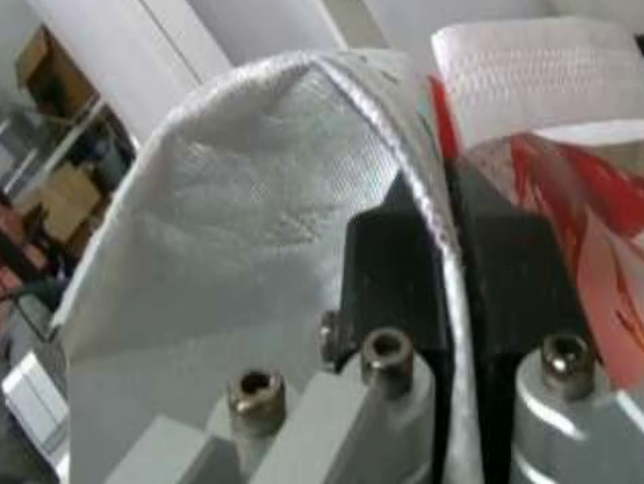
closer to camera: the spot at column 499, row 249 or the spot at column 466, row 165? the spot at column 499, row 249
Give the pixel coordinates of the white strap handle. column 545, row 76
